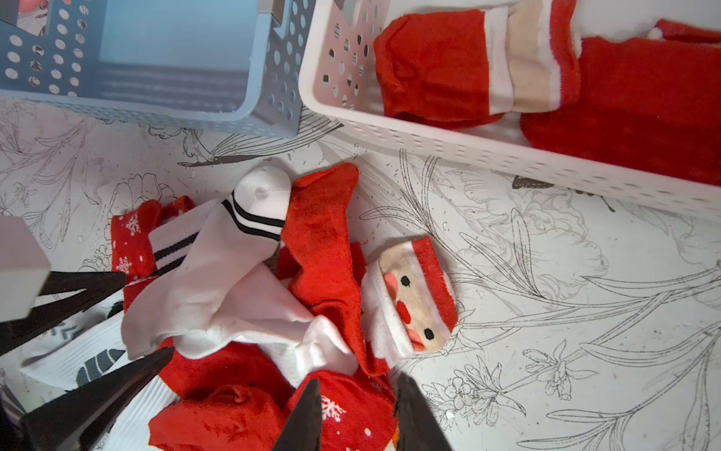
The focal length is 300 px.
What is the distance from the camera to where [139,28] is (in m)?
0.329

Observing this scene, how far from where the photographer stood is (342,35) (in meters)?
0.199

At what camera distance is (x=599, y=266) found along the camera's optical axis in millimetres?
212

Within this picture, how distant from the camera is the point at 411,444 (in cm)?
7.1

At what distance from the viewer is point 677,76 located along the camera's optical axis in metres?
0.180

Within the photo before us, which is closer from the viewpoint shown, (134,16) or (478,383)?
(478,383)

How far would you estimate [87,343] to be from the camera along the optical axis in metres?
0.273

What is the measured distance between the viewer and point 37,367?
26.2 centimetres

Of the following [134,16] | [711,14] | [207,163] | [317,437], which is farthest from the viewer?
[134,16]

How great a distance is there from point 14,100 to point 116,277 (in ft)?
1.243

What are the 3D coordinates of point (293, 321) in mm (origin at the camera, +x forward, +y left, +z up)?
(224, 51, -67)

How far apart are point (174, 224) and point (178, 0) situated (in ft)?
0.731

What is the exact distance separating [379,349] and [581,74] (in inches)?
8.78

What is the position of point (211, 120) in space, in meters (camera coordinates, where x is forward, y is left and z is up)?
(0.202, 0.101, 0.066)

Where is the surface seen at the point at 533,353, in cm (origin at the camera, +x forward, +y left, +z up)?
(22.1, -12.7, -8.8)

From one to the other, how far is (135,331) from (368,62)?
0.255 m

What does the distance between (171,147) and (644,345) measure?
1.429ft

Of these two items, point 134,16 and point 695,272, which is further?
point 134,16

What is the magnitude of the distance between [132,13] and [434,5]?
331 mm

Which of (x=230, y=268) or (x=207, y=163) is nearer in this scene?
(x=230, y=268)

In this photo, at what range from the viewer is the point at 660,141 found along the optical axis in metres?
0.185

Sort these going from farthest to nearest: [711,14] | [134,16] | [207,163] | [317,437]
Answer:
[134,16], [207,163], [711,14], [317,437]

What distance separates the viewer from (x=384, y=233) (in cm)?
25.4
